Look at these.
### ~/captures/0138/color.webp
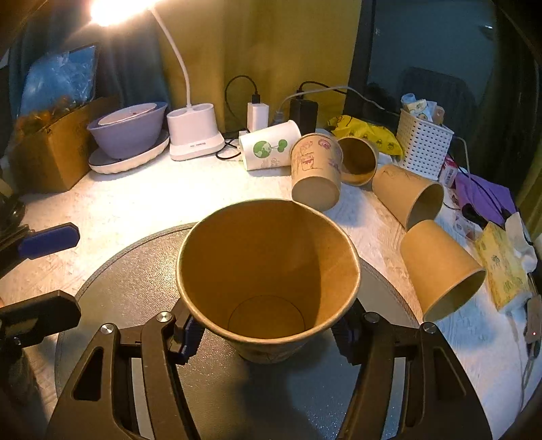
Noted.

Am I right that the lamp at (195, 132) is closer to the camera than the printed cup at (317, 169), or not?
no

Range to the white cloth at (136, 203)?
23.2 cm

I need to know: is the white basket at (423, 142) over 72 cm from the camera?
no

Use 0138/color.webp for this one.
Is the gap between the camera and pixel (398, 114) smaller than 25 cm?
no

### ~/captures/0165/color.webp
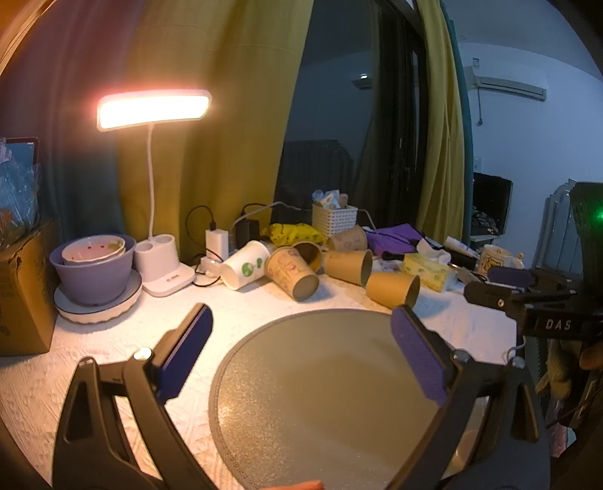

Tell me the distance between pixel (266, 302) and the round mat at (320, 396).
19.7 cm

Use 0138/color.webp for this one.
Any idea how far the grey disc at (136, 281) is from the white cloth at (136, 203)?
12.3 cm

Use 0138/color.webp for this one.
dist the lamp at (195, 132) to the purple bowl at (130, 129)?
11.9 cm

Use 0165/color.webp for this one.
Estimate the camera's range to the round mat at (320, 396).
20.3 cm

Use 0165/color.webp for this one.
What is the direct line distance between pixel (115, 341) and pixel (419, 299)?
51.7 cm

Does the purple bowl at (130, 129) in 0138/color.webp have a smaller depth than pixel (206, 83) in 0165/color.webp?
yes

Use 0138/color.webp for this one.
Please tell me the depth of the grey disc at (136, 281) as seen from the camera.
15.4 cm

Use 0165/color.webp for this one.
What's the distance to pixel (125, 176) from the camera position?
31.7 cm

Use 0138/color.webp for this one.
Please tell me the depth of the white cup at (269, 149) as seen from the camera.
27.3 cm

